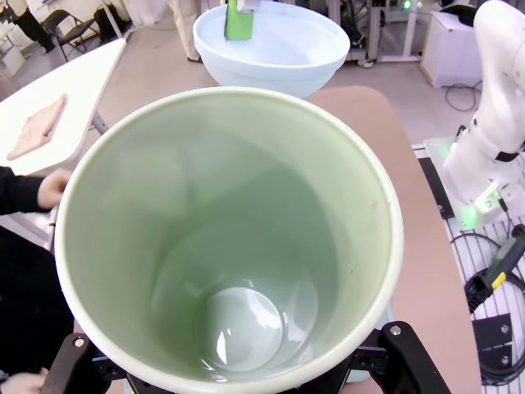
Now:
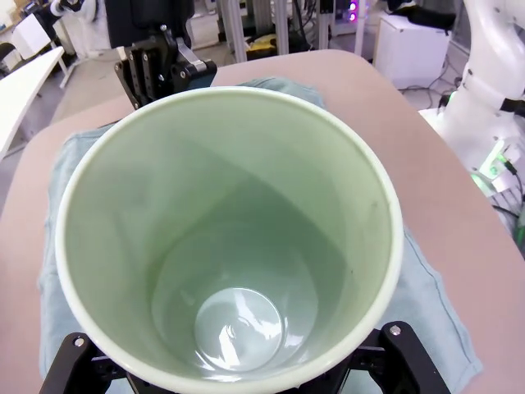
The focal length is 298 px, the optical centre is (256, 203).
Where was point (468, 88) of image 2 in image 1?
[471, 135]
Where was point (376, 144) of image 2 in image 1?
hidden
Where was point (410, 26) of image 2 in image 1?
[459, 27]
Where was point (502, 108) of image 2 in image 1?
[497, 158]
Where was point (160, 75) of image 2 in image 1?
hidden
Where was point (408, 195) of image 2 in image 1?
hidden
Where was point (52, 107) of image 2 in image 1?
hidden
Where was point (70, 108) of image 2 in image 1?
[125, 76]
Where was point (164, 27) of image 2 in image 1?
hidden
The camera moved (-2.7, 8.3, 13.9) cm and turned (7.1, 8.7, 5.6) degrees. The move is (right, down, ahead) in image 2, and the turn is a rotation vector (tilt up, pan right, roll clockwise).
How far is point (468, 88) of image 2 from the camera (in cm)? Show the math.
In image 1: (471, 135)
Lens distortion: too large to triangulate
Depth ≈ 36.8 cm
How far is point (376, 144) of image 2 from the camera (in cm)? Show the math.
In image 1: hidden, so can't triangulate
Depth ≈ 31.9 cm
